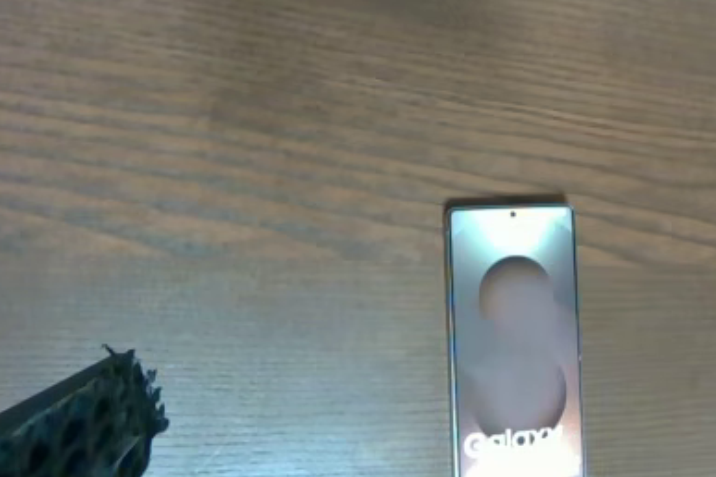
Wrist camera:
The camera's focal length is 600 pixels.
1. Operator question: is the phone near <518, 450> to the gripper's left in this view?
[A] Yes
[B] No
[B] No
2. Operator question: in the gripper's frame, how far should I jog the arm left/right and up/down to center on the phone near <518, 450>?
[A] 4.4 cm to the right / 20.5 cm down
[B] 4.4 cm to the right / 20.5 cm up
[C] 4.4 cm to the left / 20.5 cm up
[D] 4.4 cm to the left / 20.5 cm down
[A] 4.4 cm to the right / 20.5 cm down
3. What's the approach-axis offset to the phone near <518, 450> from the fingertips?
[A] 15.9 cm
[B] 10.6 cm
[A] 15.9 cm
